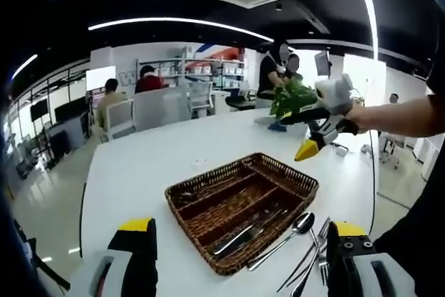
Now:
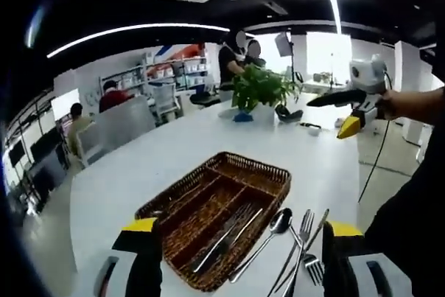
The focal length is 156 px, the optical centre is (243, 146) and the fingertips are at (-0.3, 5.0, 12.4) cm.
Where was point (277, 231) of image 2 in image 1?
[299, 231]
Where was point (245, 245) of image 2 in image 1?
[268, 239]
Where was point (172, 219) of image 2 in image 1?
[200, 203]
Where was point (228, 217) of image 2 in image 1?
[257, 210]
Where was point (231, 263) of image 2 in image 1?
[252, 252]
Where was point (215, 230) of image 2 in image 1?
[243, 219]
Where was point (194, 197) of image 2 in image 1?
[226, 188]
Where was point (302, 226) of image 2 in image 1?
[321, 231]
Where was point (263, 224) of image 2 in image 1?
[287, 223]
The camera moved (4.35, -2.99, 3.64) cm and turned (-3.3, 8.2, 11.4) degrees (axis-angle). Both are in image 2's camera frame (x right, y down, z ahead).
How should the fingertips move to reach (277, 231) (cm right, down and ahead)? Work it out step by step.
Same point in image 1: (299, 231)
Lens distortion: significant, but it mostly cancels in the depth
Without the rotation = (299, 231) rotated by (3.3, -8.2, -11.4) degrees = (287, 207)
Shift in y = 207 - 231 = -24 px
Pixels from centre = 207 - 146 = 61 px
Depth = (focal length · move down - pixels from centre · move ahead) / shift = (156 · (-2.99) - 61 · 3.64) / (-24) = (-466.44 - 222.04) / (-24) = -688.48 / (-24) = 28.7 cm
Right of the camera ≈ 7.2 cm
Down from the camera ≈ 17.8 cm
Offset = (right, down, depth) - fingertips = (7.2, 17.8, 28.7) - (-0.3, 5.0, 12.4) = (7.5, 12.8, 16.3) cm
Between the fingers? no
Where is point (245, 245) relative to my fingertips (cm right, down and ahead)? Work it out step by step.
Same point in image 1: (268, 239)
Lens distortion: too large to triangulate
Estimated depth ≈ 23.6 cm
Right of the camera ≈ 0.4 cm
Down from the camera ≈ 17.7 cm
Offset = (right, down, depth) - fingertips = (0.4, 17.7, 23.6) - (-0.3, 5.0, 12.4) = (0.7, 12.7, 11.2) cm
Between the fingers? no
